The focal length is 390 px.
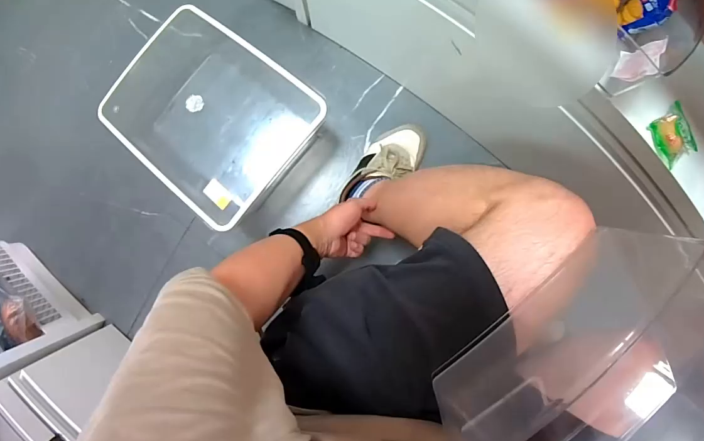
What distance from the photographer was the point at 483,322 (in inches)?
13.48

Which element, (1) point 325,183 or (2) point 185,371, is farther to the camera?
(1) point 325,183

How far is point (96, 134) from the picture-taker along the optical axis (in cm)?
84.0

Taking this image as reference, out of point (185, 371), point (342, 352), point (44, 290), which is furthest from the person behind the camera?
point (44, 290)

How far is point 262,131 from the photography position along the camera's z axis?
0.800 metres

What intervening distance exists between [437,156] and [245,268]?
57.0cm

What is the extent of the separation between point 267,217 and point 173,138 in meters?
0.283

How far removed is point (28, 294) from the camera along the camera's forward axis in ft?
2.214

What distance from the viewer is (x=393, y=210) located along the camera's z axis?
56.6 centimetres

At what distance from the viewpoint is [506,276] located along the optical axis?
0.345 metres

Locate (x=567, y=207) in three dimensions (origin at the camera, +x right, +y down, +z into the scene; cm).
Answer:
(22.5, -1.6, 36.0)

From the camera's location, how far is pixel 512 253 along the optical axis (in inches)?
13.83

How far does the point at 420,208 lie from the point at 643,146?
1.068 feet

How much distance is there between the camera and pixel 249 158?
2.617ft

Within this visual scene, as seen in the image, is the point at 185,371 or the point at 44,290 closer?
the point at 185,371

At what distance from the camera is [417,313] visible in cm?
36.9

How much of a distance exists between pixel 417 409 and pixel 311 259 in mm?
240

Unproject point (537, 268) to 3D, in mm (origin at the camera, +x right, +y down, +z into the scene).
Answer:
(178, 44, 339)

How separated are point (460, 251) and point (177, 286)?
0.906 ft

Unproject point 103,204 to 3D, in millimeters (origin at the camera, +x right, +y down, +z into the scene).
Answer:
(-611, -49, 813)

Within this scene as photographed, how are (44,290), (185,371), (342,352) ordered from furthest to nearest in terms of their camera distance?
1. (44,290)
2. (342,352)
3. (185,371)

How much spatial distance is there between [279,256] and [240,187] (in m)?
0.417
